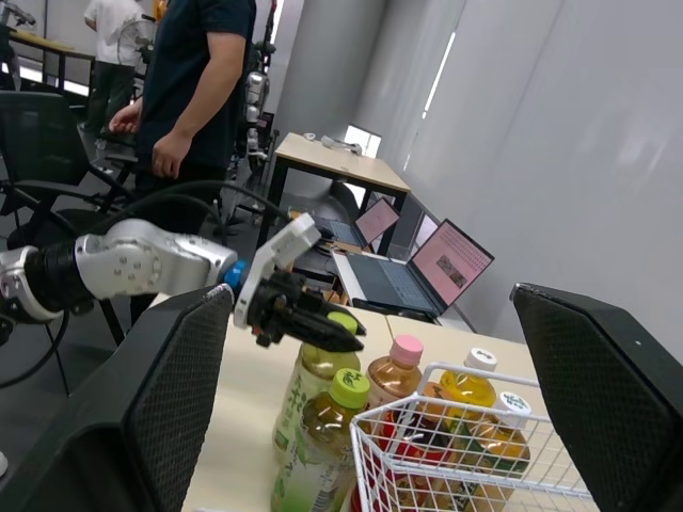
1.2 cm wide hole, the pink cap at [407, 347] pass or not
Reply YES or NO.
NO
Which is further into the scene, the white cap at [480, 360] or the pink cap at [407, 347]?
The pink cap is the more distant one.
